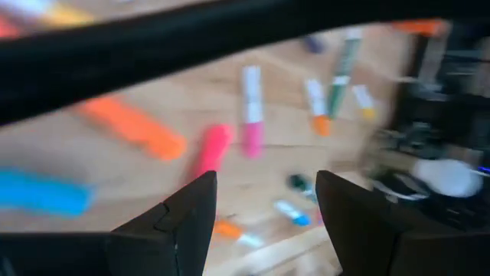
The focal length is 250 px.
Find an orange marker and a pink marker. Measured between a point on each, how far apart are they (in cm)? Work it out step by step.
Orange marker: pixel (135, 128), depth: about 15.5 cm
Pink marker: pixel (251, 115), depth: about 22.9 cm
Offset across the image: about 7.6 cm
Depth offset = 22.9 - 15.5 = 7.4 cm
Distance = sqrt(offset across the image^2 + depth offset^2) = sqrt(7.6^2 + 7.4^2) = 10.6 cm
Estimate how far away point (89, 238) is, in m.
0.035
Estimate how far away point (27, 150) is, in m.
0.134
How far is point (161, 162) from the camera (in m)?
0.190
